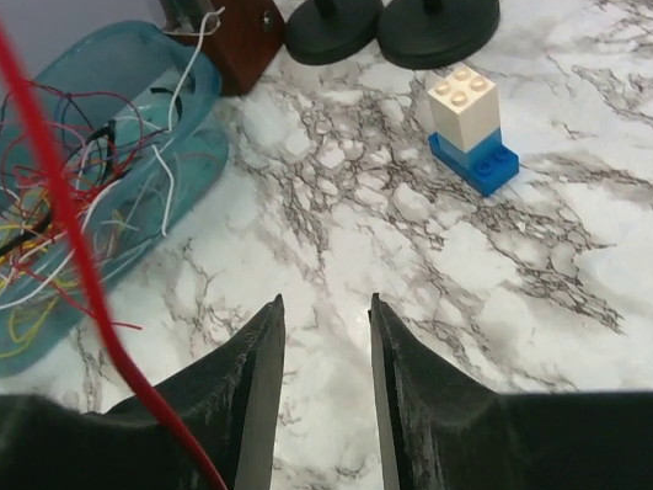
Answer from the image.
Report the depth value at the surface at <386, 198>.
The surface at <386, 198> sits about 37.9 cm away.
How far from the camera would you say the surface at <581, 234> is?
It's roughly 30.8 cm from the lens.
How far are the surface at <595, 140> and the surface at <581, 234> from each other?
Roughly 7.9 cm in a straight line.
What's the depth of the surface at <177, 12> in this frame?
Estimated at 47.6 cm.
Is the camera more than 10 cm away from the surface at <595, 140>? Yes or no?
yes
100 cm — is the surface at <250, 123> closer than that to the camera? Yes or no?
yes
